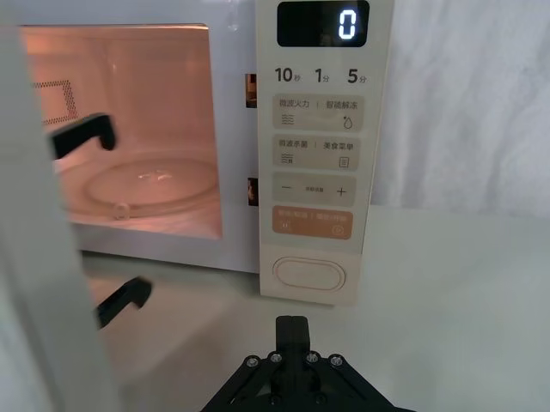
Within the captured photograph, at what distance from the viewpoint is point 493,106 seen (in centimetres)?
48.0

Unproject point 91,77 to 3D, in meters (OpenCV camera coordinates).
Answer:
(-0.278, -0.199, 0.510)

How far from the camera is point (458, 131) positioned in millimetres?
504

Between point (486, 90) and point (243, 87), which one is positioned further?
point (486, 90)

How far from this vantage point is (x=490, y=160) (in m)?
0.511

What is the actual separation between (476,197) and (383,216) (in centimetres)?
19.6

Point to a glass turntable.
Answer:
(155,181)

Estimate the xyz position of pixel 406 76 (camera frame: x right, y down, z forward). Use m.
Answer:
(0.191, -0.190, 0.485)

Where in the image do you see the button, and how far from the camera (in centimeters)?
[309,274], 26.8 centimeters

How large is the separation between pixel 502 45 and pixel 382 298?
390mm

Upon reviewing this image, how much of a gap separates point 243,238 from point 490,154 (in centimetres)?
43.5

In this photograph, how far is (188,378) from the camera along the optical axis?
0.756 ft

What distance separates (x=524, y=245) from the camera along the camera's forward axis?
0.395 meters

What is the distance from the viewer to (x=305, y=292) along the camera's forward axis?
277mm

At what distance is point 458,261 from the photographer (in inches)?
14.25

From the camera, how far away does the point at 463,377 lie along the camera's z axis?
9.22 inches

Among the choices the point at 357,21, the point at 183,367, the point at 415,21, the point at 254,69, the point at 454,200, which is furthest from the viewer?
the point at 454,200

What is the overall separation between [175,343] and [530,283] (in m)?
0.337

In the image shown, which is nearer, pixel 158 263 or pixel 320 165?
pixel 320 165
